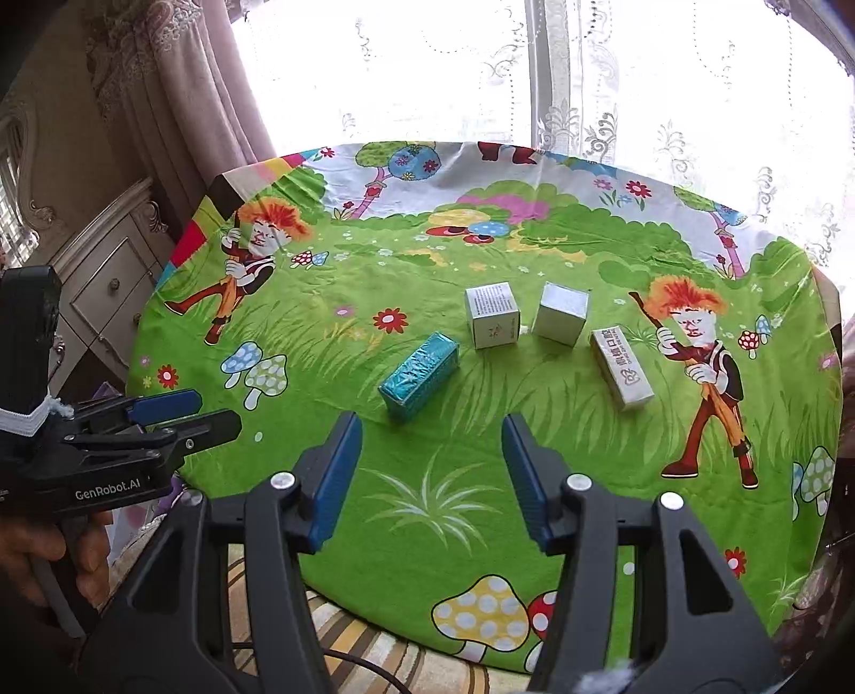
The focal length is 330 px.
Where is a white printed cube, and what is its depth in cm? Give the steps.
Pixel: (492, 314)
Opposite edges: (488, 285), (499, 346)
Size in pixels = √((499 − 488)² + (346 − 285)²) = 62 px
True size ≈ 5.5 cm
Distance = focal length × true size / size in pixels = 330 × 5.5 / 62 = 29.3 cm
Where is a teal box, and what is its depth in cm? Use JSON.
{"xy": [420, 382], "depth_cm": 24.5}
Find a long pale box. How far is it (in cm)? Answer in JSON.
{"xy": [621, 368], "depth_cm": 24.5}
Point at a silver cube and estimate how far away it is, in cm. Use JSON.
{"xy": [563, 314], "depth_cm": 26.5}
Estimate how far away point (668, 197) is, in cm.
39.6
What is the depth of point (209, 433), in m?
0.134
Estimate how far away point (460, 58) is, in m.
0.441
